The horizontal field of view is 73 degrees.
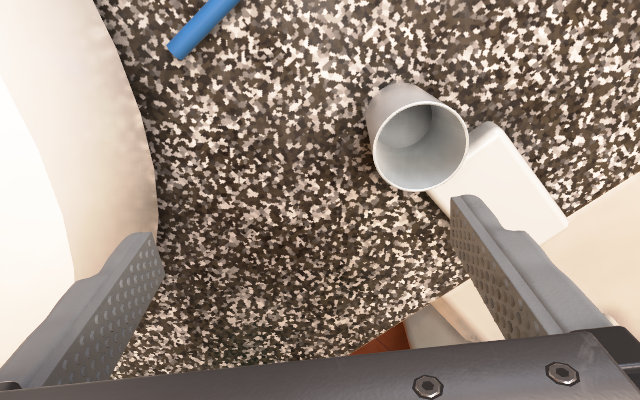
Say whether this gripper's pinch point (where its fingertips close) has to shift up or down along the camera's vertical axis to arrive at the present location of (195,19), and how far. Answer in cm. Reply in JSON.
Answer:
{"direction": "up", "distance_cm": 14.6}

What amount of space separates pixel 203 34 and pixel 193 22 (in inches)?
0.41

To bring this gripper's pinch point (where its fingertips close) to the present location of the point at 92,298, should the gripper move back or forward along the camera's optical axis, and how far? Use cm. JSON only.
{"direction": "back", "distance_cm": 3.9}

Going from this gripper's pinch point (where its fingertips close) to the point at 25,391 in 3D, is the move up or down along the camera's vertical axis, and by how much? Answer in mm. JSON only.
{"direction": "down", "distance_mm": 20}

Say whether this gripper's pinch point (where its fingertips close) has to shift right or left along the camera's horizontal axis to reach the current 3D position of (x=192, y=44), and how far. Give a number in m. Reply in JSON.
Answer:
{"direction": "left", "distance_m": 0.089}

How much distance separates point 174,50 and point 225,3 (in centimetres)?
5.2

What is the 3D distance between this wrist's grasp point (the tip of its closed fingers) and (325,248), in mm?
266

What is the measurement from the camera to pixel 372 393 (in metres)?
0.068

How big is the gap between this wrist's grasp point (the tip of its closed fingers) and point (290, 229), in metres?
0.254

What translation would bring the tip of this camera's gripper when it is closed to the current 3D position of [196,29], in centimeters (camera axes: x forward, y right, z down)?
(15.3, -8.4, -13.9)

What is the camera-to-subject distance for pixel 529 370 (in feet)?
0.223

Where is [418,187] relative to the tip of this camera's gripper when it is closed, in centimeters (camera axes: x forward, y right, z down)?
(14.9, 7.8, -2.3)

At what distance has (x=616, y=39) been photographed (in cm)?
34.3

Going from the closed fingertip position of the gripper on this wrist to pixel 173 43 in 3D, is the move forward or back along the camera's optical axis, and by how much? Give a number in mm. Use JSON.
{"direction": "forward", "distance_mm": 158}

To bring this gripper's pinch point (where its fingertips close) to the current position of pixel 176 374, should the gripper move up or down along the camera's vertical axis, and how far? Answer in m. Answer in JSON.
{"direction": "down", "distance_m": 0.017}

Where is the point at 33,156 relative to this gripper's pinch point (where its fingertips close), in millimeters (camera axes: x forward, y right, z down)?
(73, -151, -38)

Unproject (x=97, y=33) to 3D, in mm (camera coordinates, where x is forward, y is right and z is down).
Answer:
(284, -146, -109)

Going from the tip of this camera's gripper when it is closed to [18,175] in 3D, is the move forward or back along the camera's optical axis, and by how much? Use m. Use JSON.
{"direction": "forward", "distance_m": 0.073}

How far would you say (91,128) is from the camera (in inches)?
10.77
